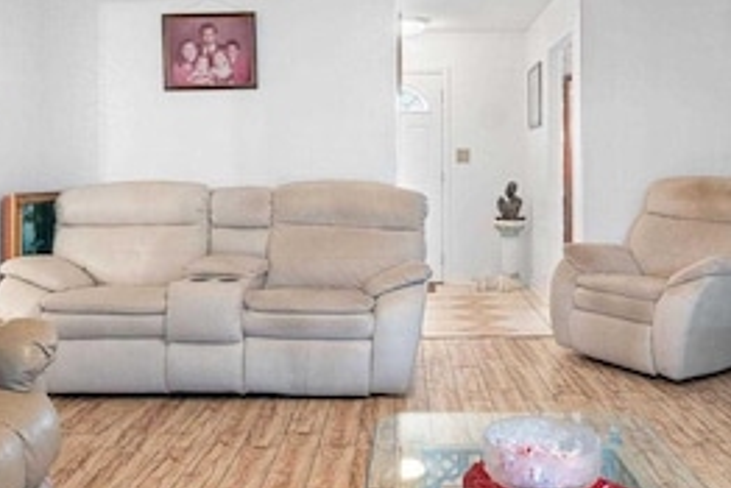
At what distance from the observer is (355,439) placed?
135 inches

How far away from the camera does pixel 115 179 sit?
509 centimetres

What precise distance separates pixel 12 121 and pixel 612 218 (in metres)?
3.66

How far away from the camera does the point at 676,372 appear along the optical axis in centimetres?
395

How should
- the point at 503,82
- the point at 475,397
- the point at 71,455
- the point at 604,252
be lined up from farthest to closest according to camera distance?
the point at 503,82 → the point at 604,252 → the point at 475,397 → the point at 71,455

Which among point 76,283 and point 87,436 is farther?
point 76,283

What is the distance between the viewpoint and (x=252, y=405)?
3960mm

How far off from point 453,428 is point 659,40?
3.76 meters

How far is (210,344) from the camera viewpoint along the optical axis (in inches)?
157

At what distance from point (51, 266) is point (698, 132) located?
3.99 metres

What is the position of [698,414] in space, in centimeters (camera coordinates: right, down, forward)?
(148, 74, 356)

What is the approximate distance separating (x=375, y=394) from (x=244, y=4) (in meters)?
2.49

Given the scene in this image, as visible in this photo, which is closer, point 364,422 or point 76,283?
point 364,422

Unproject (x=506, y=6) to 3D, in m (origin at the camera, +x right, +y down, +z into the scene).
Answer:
(1.16, -1.95, 6.45)

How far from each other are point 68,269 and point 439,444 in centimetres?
275

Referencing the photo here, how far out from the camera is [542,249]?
22.3ft

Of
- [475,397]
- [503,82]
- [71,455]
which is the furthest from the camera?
[503,82]

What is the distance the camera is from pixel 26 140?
4.78m

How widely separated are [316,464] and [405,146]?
5.03m

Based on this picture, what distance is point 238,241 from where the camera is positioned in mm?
4578

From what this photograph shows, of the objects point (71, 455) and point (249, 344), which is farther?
point (249, 344)

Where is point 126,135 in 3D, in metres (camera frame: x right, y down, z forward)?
(-1.44, -0.68, 5.05)

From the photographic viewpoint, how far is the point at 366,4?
15.9 ft
